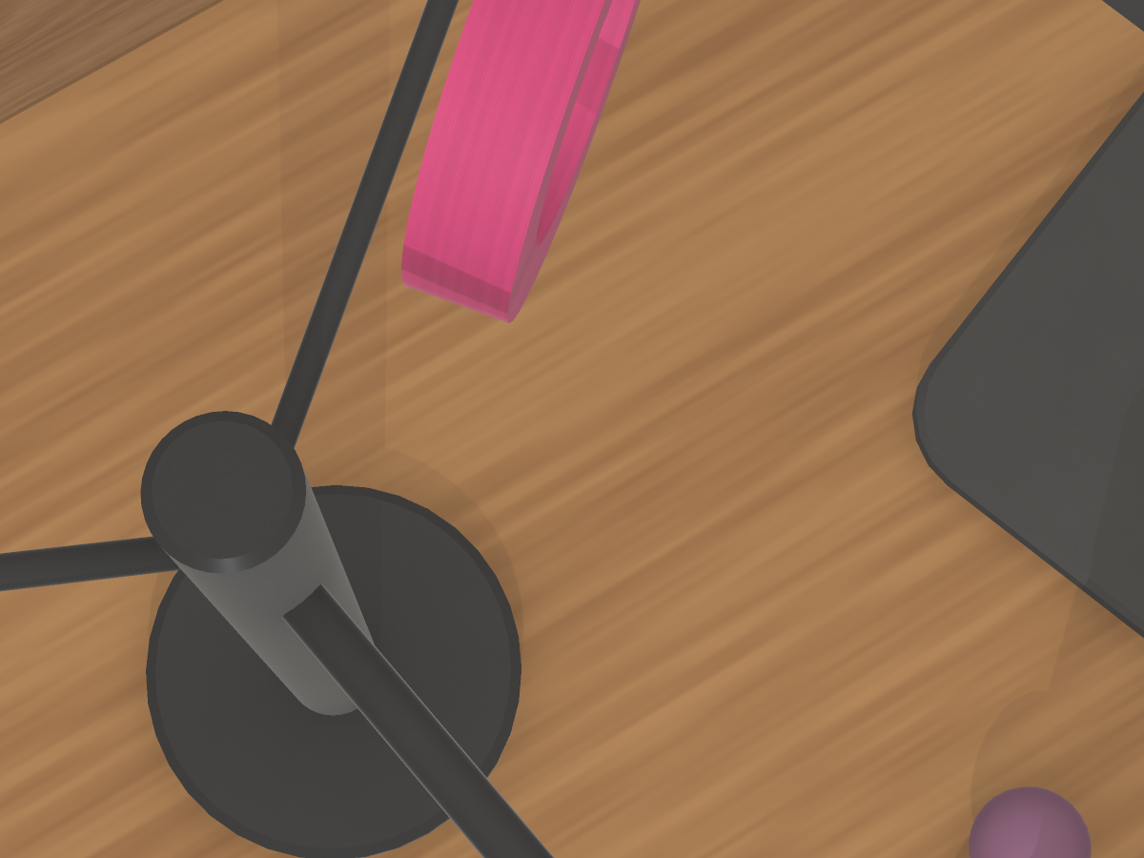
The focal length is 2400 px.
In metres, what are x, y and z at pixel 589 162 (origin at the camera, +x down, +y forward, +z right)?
(-0.079, 0.710, 0.005)

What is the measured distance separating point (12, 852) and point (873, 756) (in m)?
0.243

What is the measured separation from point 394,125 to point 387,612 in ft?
0.888

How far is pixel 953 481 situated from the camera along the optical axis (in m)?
0.687

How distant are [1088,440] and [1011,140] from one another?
0.095m

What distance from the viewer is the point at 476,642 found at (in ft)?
2.190

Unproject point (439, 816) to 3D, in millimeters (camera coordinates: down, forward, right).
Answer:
(107, 659, -36)

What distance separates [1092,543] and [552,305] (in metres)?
0.170

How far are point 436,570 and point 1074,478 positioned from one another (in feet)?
0.606

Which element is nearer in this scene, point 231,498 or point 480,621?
point 231,498

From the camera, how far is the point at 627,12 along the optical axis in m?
0.550

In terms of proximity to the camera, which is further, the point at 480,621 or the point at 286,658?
the point at 480,621

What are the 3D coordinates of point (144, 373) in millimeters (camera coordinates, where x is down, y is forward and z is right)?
(-16, 693, -124)

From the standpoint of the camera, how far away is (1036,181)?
0.714 meters

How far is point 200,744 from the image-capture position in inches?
25.95

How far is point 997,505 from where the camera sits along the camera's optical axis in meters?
0.685

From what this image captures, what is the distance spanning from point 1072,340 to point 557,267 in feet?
0.496

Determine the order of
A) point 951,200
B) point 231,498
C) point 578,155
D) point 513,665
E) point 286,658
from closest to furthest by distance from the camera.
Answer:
1. point 231,498
2. point 286,658
3. point 578,155
4. point 513,665
5. point 951,200

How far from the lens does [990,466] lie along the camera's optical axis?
2.254 ft

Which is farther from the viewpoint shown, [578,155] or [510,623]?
[510,623]

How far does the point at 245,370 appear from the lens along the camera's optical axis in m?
0.694

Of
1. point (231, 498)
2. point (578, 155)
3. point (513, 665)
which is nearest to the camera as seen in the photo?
point (231, 498)

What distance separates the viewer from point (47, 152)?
0.704 m
